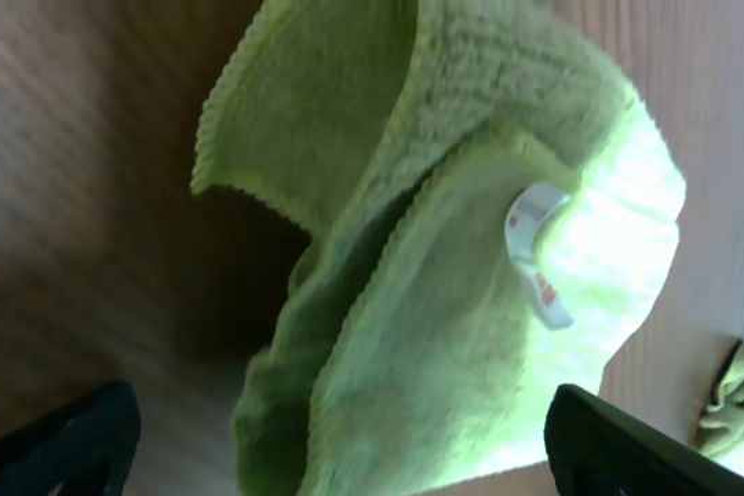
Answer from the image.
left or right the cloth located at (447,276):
right
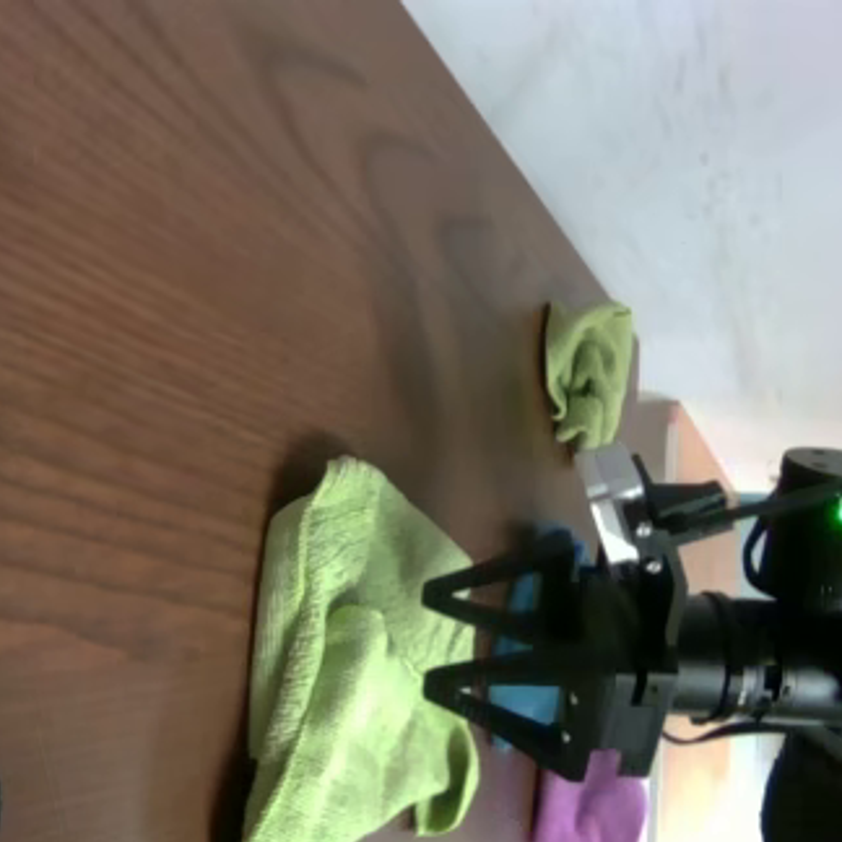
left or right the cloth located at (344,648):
left
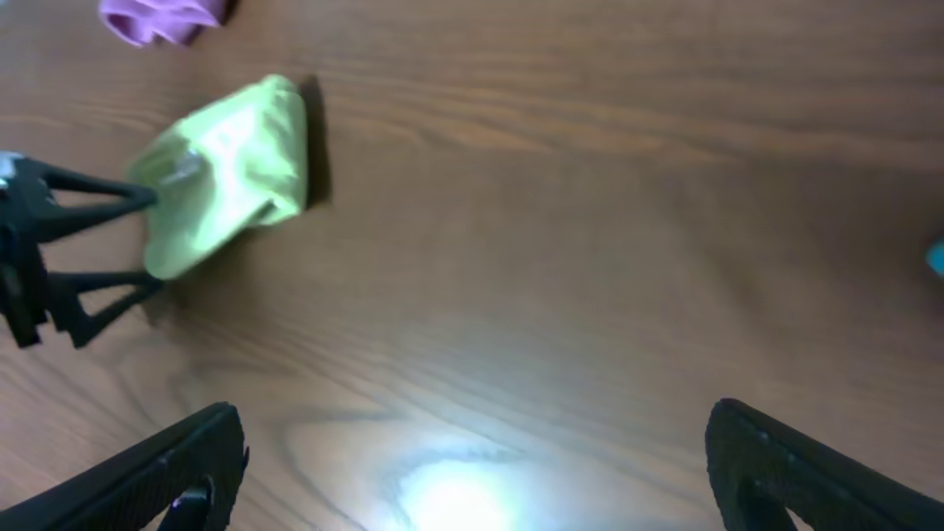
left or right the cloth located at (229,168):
left
